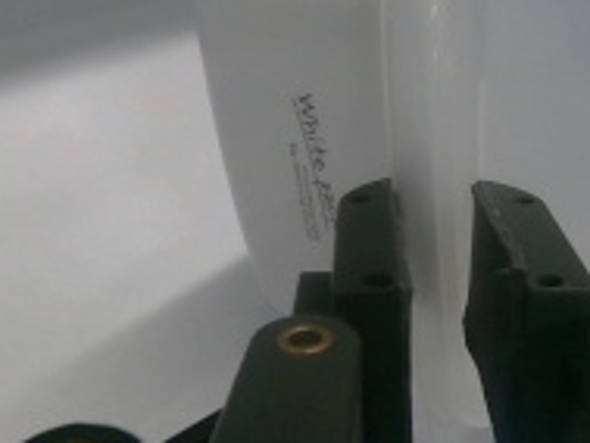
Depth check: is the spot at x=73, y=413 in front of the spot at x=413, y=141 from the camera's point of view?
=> No.
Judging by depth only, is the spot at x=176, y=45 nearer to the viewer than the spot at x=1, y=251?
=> No.
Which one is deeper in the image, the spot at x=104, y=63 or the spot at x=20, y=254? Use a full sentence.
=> Of the spot at x=20, y=254 and the spot at x=104, y=63, the one farther from the camera is the spot at x=104, y=63.
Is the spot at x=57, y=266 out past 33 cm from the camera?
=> No.
